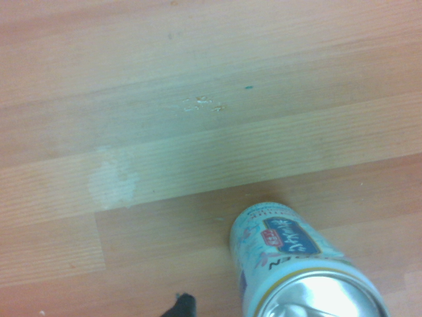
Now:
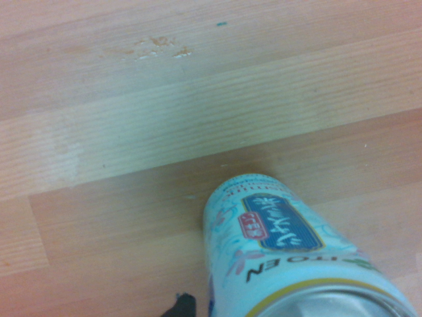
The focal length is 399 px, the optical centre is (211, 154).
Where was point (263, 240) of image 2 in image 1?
[279, 247]
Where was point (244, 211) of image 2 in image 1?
[265, 228]
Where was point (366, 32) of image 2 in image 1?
[361, 96]
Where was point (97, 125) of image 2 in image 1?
[151, 160]
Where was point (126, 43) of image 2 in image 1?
[177, 99]
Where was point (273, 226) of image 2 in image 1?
[286, 239]
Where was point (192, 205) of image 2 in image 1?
[221, 225]
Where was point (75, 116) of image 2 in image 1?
[134, 152]
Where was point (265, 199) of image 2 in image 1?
[280, 221]
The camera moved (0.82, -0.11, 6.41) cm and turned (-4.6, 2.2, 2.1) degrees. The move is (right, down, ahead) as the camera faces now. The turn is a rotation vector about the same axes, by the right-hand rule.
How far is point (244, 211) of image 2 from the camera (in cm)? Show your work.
Same point in image 1: (265, 228)
Lens distortion: small
With the camera's turn undone = (265, 228) rotated by (4.6, -2.2, -2.1) degrees = (251, 193)
Shift in y = 193 - 211 = -18 px
Pixels from centre = 193 - 154 = 39 px
Depth = (focal length * move down - pixels from centre * move ahead) / shift = (399 * (-0.11) - 39 * 6.41) / (-18) = (-43.89 - 249.99) / (-18) = -293.88 / (-18) = 16.3 cm
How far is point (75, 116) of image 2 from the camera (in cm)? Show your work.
Same point in image 1: (134, 152)
Lens distortion: small
With the camera's turn undone = (134, 152) rotated by (4.6, -2.2, -2.1) degrees = (117, 123)
Shift in x = 117 - 75 = 42 px
Pixels from centre = 117 - 211 = -94 px
Depth = (focal length * move right - pixels from centre * move ahead) / shift = (399 * 0.82 - (-94) * 6.41) / 42 = (327.18 - (-602.54)) / 42 = 929.72 / 42 = 22.1 cm
